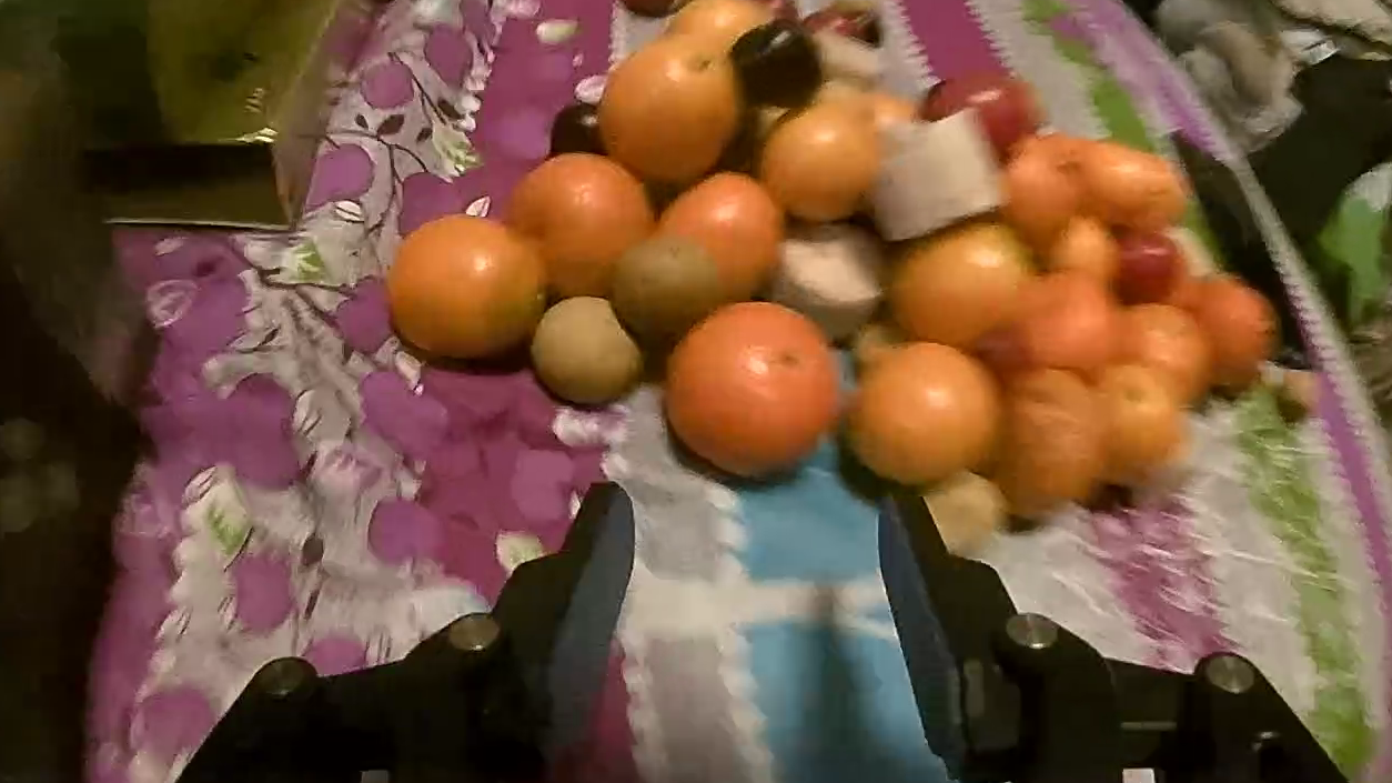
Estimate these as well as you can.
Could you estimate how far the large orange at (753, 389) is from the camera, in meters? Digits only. 0.145
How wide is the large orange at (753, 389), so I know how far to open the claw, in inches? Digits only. 1.6
